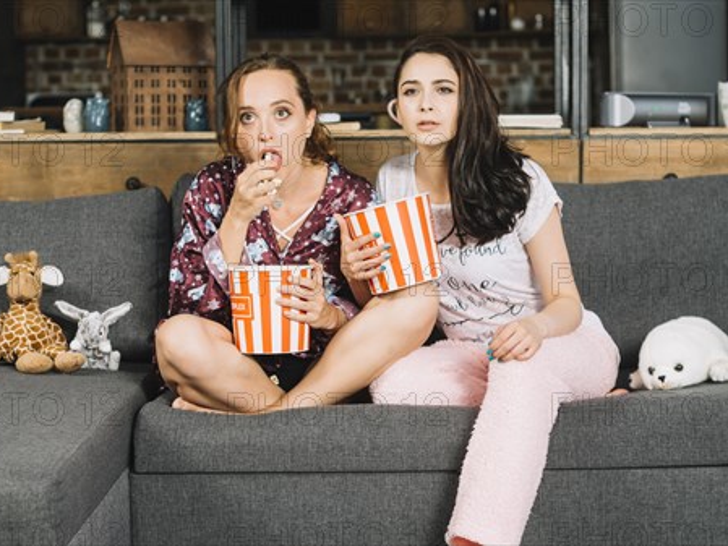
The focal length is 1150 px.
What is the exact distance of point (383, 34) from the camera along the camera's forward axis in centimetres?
590

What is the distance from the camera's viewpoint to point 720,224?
2.49 metres

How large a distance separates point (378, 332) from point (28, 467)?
678 millimetres

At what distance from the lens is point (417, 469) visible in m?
1.96

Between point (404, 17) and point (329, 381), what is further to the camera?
point (404, 17)

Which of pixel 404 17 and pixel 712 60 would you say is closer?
pixel 712 60

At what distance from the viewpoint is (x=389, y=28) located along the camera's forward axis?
589cm

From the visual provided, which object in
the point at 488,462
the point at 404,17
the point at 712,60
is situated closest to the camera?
the point at 488,462

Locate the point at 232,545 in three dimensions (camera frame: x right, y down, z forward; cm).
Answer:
(-22, 46, 196)

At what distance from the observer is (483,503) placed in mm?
1753

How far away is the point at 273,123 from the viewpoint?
7.10ft

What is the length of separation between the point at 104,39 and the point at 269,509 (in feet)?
14.9

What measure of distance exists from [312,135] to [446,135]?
0.30 m

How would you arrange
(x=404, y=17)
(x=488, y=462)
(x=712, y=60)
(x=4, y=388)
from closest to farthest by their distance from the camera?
(x=488, y=462) < (x=4, y=388) < (x=712, y=60) < (x=404, y=17)

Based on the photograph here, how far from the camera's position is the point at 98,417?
1.89m

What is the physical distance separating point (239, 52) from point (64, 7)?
337 cm

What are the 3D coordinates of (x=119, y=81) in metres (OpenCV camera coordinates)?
(-0.64, -0.50, 3.01)

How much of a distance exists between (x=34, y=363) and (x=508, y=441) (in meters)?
1.01

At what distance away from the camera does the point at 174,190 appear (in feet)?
8.49

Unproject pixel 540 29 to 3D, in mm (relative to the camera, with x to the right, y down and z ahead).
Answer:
(906, -1246, 5855)

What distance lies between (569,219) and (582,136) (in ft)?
1.22

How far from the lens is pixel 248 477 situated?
197 centimetres

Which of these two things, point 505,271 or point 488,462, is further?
point 505,271
